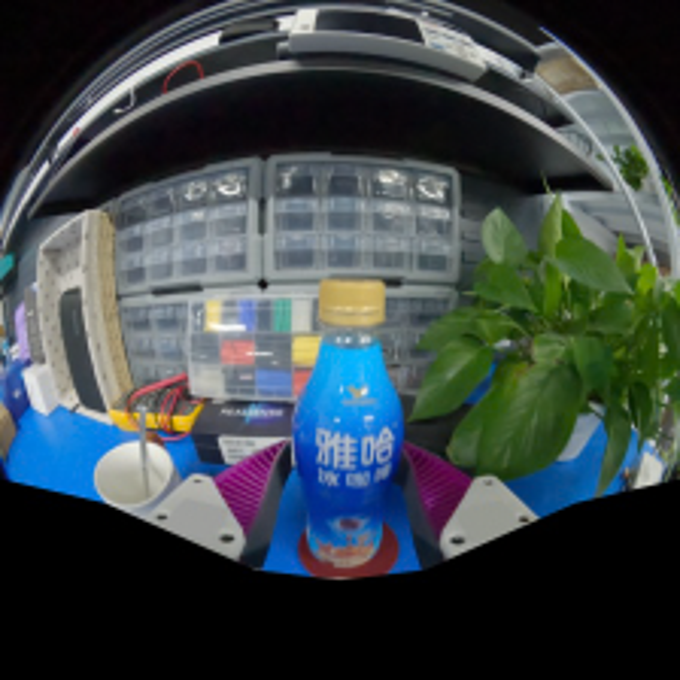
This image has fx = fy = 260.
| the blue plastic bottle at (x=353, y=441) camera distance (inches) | 4.1 |
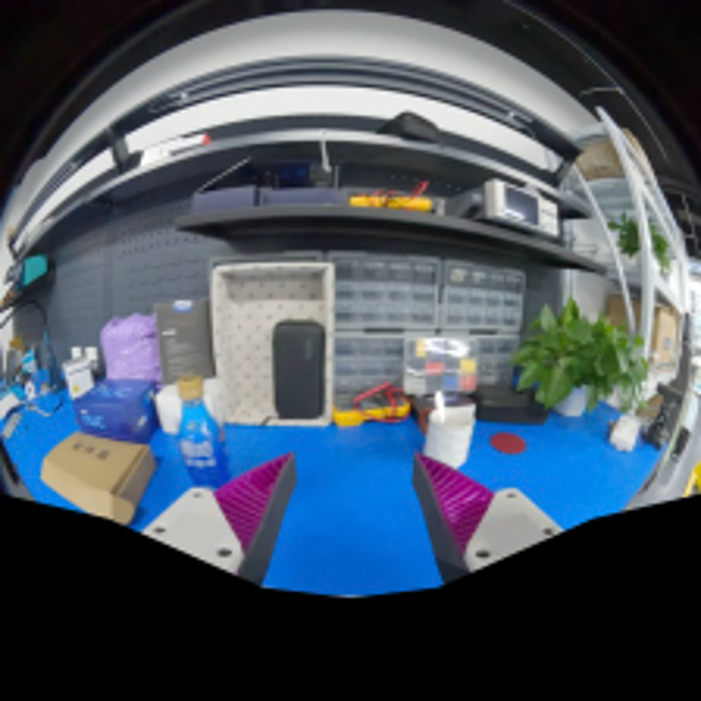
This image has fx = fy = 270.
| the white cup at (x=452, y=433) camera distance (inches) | 16.2 |
